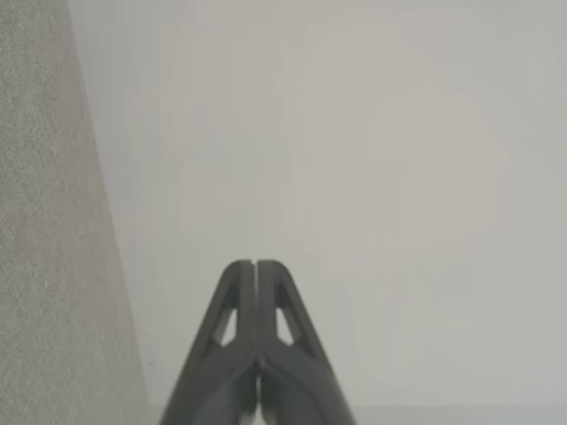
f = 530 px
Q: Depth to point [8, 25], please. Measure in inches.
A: 9.8 inches
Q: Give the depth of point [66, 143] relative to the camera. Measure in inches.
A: 12.8 inches
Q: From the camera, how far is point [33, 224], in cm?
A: 27.3 centimetres
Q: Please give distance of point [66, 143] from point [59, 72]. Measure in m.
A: 0.046 metres
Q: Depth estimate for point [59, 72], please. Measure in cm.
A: 32.1 centimetres
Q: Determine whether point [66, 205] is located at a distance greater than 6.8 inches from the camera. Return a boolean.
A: True
